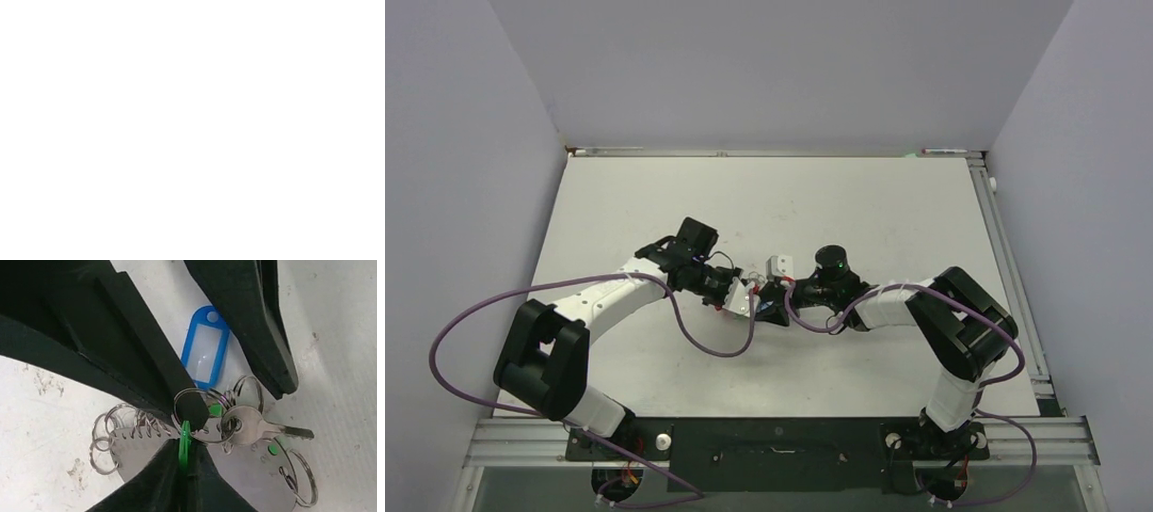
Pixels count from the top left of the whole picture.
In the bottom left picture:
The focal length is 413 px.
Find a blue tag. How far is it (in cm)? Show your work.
Position in the image: (203, 355)
Edge pixels: (185, 341), (225, 352)
Size in pixels = √((225 - 185)² + (352 - 341)²) = 41 px
Actual size ≈ 2.4 cm
Depth = focal length · actual size / size in pixels = 413 · 2.4 / 41 = 24.2 cm
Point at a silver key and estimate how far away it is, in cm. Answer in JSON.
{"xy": [259, 427], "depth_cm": 16.0}
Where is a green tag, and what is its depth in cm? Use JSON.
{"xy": [185, 439], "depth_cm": 13.2}
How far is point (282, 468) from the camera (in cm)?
22.0
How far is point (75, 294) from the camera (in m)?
0.119
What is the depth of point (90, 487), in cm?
27.4
